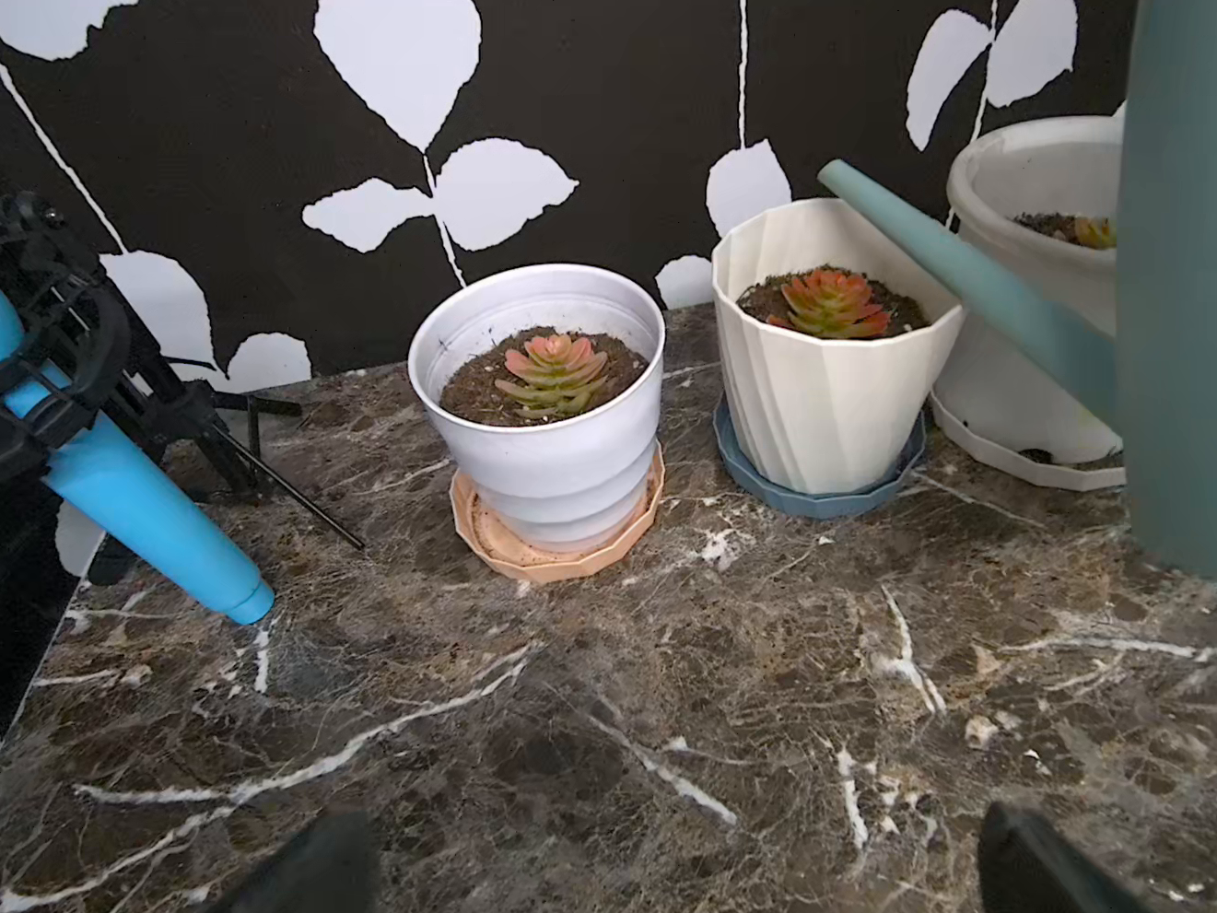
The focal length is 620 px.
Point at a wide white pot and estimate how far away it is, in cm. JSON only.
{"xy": [556, 474], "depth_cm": 30.1}
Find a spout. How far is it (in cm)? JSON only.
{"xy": [1054, 336], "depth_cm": 24.4}
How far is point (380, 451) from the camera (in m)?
0.452
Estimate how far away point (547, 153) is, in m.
0.463
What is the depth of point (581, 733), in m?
0.308
